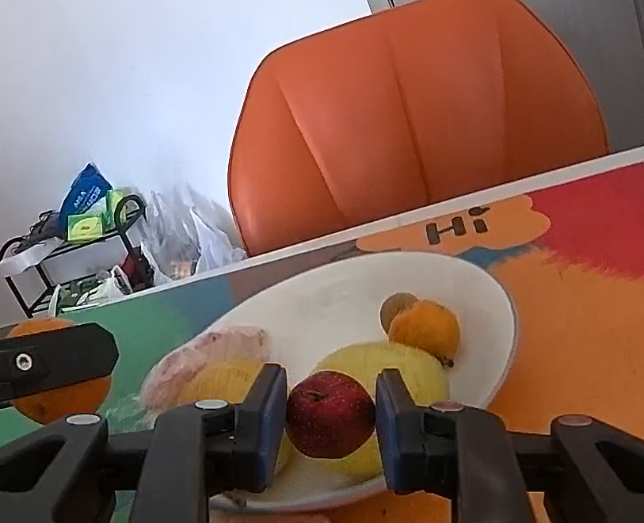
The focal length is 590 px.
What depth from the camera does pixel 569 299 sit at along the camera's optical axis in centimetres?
33.5

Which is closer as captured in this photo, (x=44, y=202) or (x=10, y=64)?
(x=10, y=64)

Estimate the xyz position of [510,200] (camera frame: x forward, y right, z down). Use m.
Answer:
(0.478, 0.159, -0.051)

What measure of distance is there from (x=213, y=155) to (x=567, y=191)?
167.5 centimetres

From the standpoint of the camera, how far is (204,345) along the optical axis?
309mm

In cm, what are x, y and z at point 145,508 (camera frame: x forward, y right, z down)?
(6.6, -2.2, 3.0)

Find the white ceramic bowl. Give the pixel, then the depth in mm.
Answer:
(501,334), 275 mm

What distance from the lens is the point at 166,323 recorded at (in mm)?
502

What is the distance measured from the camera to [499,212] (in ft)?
1.531

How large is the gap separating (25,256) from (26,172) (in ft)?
1.226

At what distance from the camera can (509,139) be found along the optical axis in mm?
686

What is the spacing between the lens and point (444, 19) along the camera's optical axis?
704 millimetres

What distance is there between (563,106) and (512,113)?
2.81 inches

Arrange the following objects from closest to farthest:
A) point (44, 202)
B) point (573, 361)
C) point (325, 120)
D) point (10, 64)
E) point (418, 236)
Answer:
point (573, 361) → point (418, 236) → point (325, 120) → point (10, 64) → point (44, 202)

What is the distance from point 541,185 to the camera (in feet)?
1.595

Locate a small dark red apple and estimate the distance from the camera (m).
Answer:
(330, 414), 0.118 m

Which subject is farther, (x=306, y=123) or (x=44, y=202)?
(x=44, y=202)

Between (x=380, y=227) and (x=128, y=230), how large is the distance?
163.1 cm

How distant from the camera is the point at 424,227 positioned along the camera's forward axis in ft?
1.617
